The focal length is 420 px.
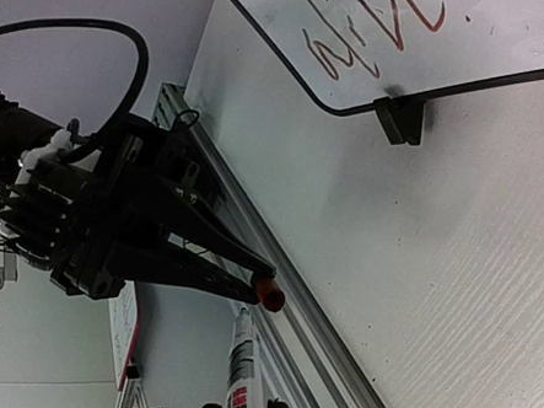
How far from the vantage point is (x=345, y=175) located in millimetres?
331

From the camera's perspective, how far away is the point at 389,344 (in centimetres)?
27.7

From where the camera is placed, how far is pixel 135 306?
0.729m

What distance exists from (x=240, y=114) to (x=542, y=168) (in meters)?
0.367

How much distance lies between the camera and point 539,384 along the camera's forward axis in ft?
0.590

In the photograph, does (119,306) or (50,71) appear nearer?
(50,71)

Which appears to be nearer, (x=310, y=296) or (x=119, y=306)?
(x=310, y=296)

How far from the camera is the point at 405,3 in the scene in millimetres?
193

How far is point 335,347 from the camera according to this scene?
31.8 centimetres

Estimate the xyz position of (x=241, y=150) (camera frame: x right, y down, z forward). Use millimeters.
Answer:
(-36, -62, 490)

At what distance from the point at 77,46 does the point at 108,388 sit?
1560 mm

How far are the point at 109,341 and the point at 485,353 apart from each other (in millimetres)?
1549

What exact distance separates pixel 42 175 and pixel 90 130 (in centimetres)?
61.0

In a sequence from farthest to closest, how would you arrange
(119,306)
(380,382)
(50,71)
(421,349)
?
(119,306)
(50,71)
(380,382)
(421,349)

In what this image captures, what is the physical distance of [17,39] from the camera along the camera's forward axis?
0.541 meters

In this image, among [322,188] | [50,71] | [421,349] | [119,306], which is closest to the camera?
[421,349]

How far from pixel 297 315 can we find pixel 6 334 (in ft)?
4.623

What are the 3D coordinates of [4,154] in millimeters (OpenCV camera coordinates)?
(-145, -27, 197)

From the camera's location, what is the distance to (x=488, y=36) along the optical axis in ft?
0.584

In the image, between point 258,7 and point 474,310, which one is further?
point 258,7

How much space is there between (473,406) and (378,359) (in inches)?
3.30

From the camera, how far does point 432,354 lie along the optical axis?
9.62 inches

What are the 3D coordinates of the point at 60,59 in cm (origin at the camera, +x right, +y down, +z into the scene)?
(-33.3, -23.1, 58.8)
